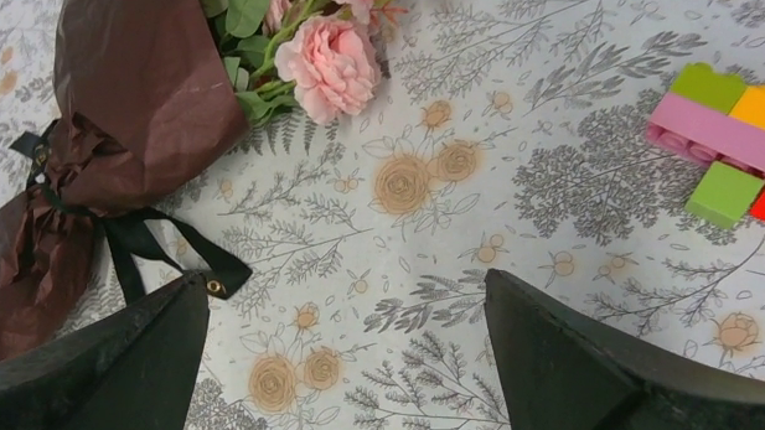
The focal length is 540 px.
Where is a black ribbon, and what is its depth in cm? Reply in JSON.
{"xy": [133, 243], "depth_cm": 45.0}
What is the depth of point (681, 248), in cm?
30.2
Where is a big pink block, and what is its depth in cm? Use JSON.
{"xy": [692, 129], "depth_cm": 28.5}
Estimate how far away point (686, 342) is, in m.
0.29
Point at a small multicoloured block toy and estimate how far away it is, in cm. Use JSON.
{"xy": [728, 125], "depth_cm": 27.8}
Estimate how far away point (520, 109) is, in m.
0.36
